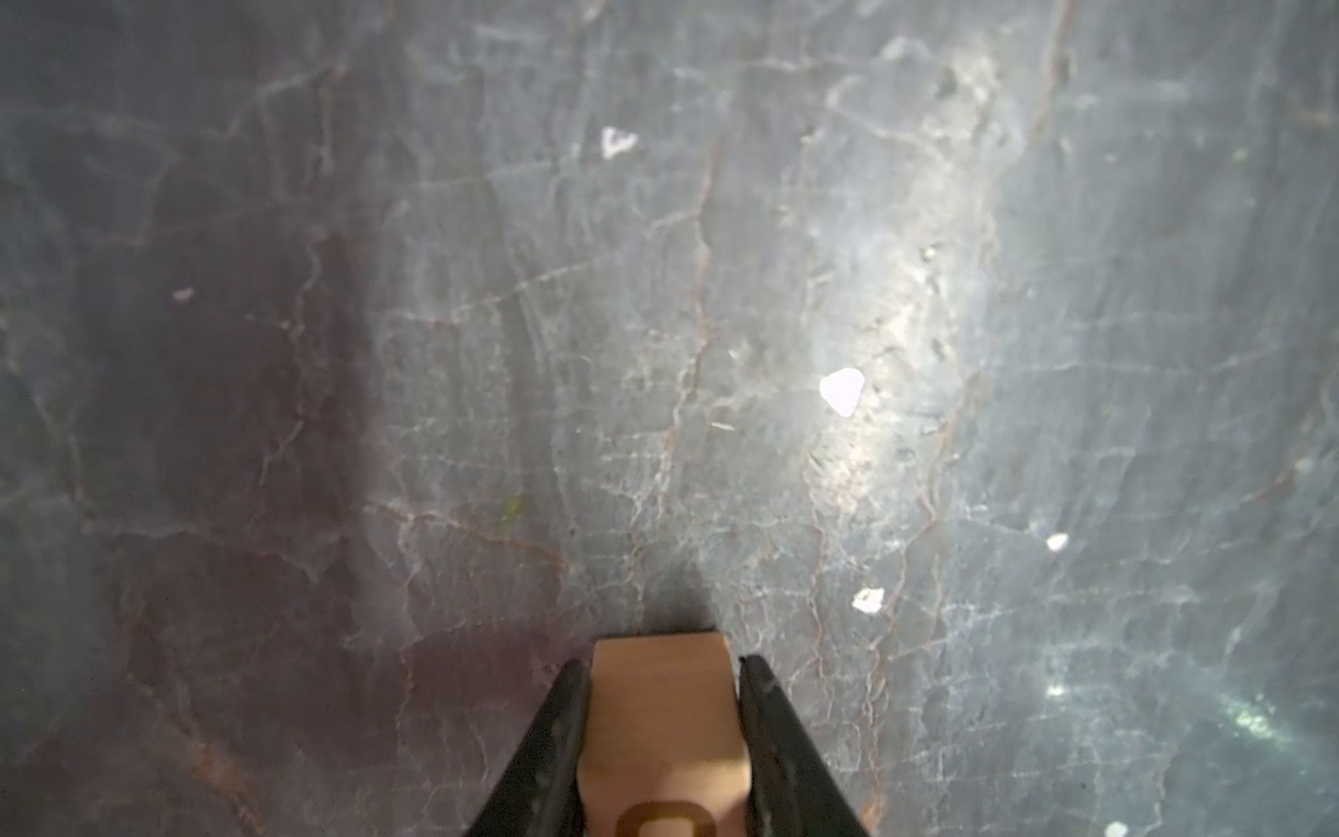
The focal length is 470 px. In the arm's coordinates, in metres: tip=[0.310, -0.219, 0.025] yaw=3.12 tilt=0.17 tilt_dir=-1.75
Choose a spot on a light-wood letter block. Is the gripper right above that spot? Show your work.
Light-wood letter block: at (663, 717)
Going straight down, the gripper lands at: (665, 680)
Gap right in the picture ≈ 0.000 m
Gap up in the picture ≈ 0.003 m
Picture right, in the arm's axes = (cos(yaw), sin(yaw)) = (cos(3.12), sin(3.12)) = (-1.000, 0.022)
Picture up, in the arm's axes = (-sin(yaw), cos(yaw)) = (-0.022, -1.000)
Move = gap right × picture right + gap up × picture up = 0.000 × (-1.000, 0.022) + 0.003 × (-0.022, -1.000) = (0.000, -0.003) m
Goal = tip + move = (0.310, -0.219) + (0.000, -0.003) = (0.310, -0.222) m
Length of the move = √(0.000² + (-0.003)²) = 0.003 m
Lined up (within 0.02 m)? 0.003 < 0.02, so yes
